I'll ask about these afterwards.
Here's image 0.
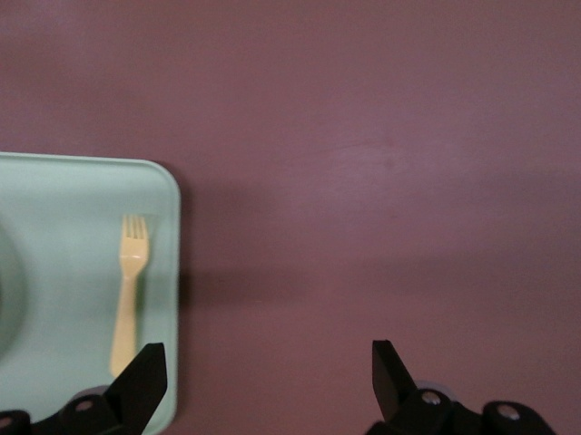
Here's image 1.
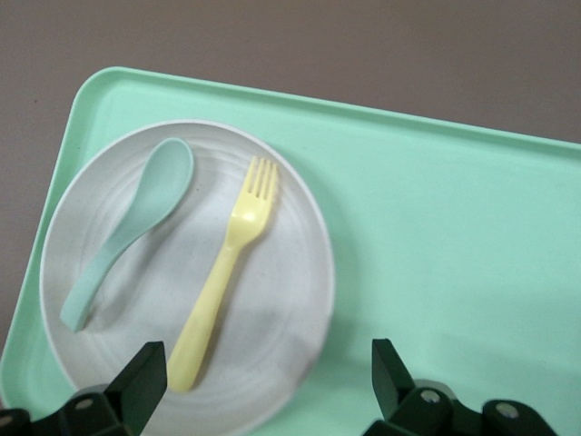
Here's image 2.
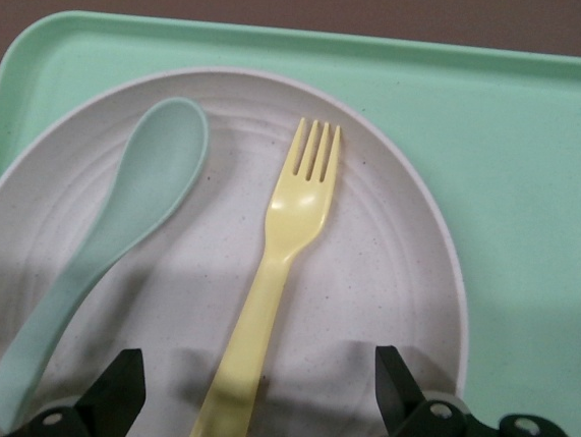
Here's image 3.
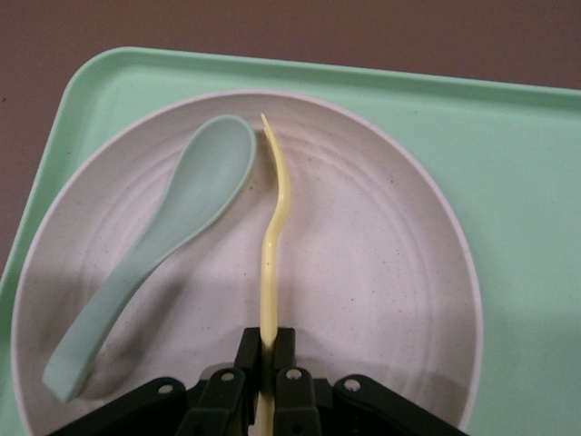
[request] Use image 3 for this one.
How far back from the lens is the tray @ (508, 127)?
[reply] 17.5 cm
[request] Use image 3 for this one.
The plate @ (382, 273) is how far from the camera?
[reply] 16.1 cm
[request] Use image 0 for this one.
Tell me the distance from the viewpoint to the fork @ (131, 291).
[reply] 32.3 cm
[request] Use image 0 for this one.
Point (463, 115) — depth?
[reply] 33.5 cm
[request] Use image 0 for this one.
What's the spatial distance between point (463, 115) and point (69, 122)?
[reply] 36.3 cm
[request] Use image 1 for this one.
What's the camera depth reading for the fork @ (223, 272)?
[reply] 22.0 cm
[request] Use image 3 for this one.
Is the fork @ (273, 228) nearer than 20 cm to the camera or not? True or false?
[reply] True
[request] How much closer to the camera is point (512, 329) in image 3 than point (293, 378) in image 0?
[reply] 19.3 cm
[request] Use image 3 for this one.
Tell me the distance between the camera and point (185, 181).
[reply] 16.3 cm
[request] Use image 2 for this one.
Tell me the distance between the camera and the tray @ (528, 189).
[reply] 16.8 cm
